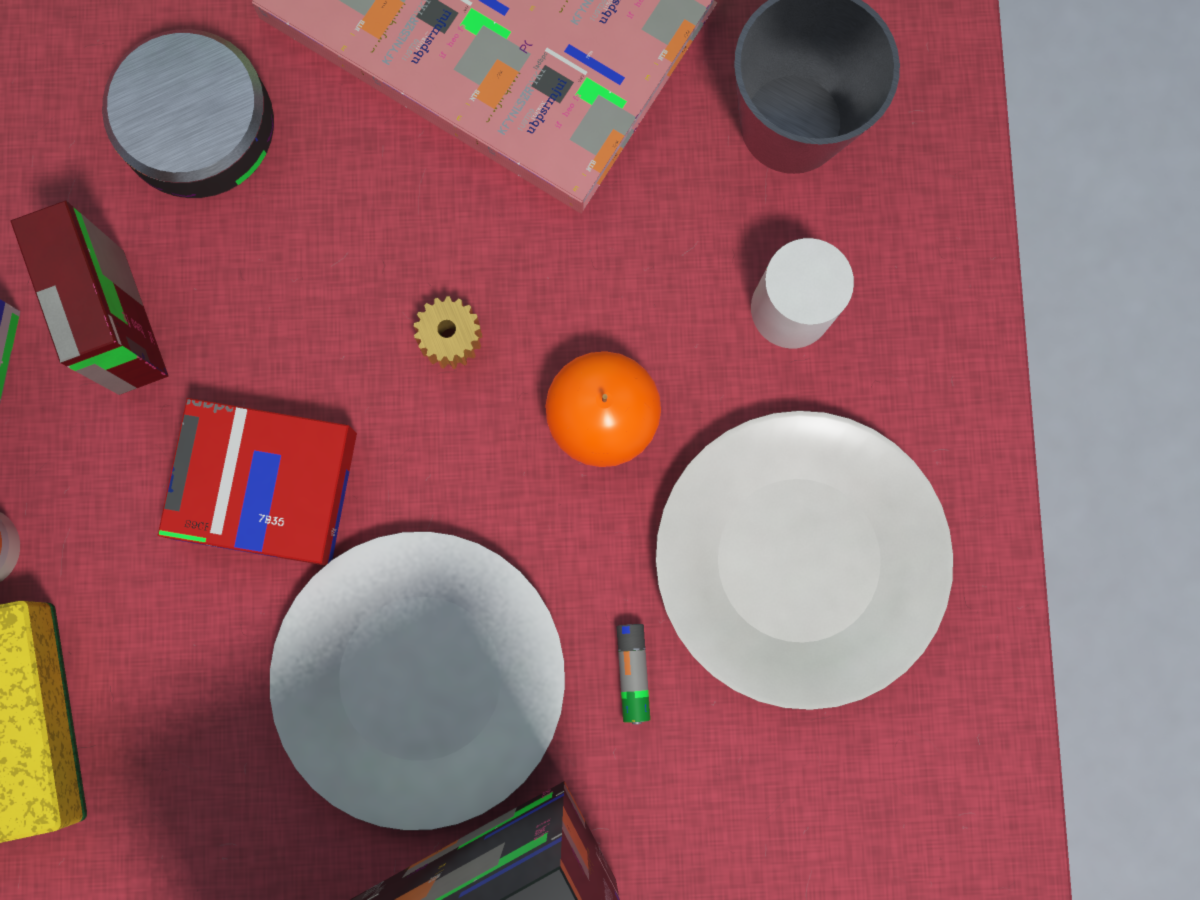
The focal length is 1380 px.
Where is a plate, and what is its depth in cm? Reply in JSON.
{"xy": [804, 560], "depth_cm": 73.1}
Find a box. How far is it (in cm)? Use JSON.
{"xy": [89, 299], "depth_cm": 65.7}
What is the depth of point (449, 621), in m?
0.723
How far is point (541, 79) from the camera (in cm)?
74.8
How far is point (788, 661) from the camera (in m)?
0.719
